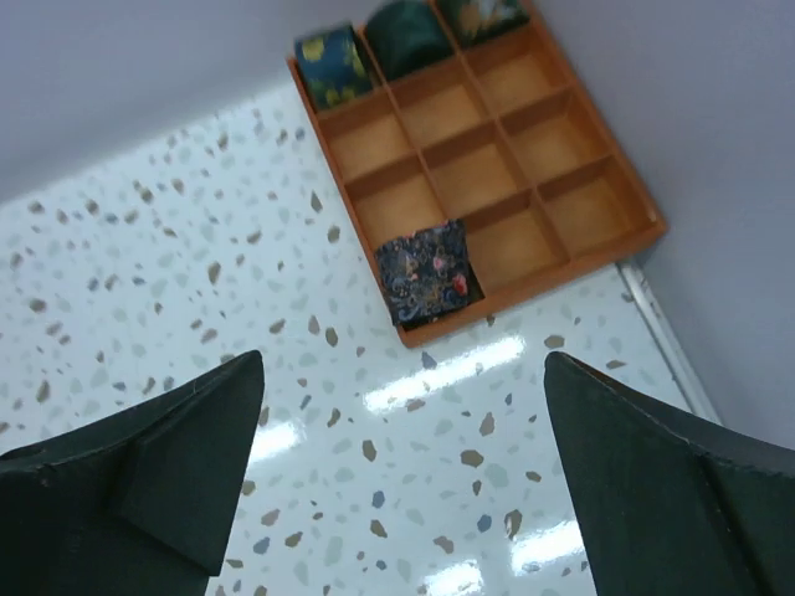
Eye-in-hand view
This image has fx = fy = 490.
How far away is the orange tray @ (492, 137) from the hand's fingertips, in centimetres? Roughly is fine. Write numbers in words.
Forty-two centimetres

